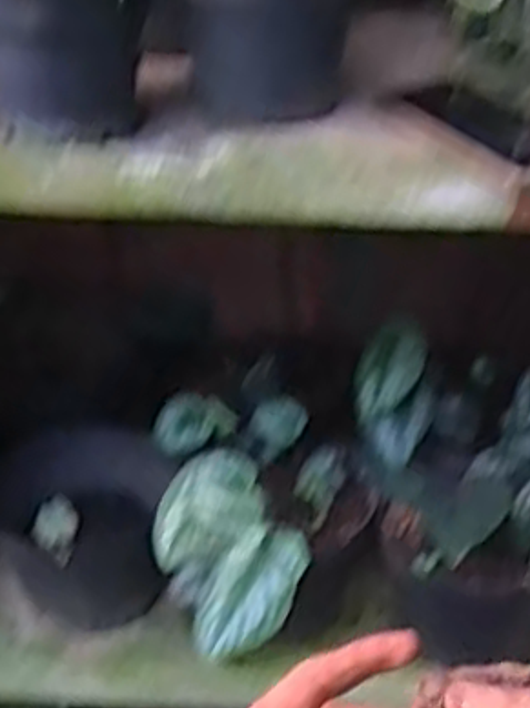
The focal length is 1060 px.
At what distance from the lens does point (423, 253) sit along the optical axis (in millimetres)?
1242

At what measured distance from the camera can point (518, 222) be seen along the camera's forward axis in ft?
2.14

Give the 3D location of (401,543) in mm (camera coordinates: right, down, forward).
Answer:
(115, 159, 875)

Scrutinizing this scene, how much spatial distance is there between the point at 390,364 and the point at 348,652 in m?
0.51

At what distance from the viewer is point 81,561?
93.1 centimetres

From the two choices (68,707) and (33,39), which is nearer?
(33,39)

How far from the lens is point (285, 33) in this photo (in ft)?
2.26

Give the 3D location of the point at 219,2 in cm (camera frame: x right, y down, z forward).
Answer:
(-2.7, -21.1, 67.6)

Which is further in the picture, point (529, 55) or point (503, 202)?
point (529, 55)

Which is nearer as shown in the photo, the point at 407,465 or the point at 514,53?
the point at 514,53

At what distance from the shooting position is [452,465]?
974 mm

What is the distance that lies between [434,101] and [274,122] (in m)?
0.12

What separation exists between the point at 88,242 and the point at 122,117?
58.6 centimetres

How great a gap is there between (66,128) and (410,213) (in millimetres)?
223

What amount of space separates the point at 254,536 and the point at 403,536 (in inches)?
8.03

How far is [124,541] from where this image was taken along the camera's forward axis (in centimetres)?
94.1

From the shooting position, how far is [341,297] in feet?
4.02

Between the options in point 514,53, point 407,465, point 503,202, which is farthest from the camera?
point 407,465

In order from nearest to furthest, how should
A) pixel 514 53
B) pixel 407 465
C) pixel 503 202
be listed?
pixel 503 202 < pixel 514 53 < pixel 407 465

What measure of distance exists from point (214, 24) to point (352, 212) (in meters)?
0.14

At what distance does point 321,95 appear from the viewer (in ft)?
2.42

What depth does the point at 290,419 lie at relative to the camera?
0.90 m

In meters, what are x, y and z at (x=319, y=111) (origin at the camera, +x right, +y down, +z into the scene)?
(0.038, -0.163, 0.747)
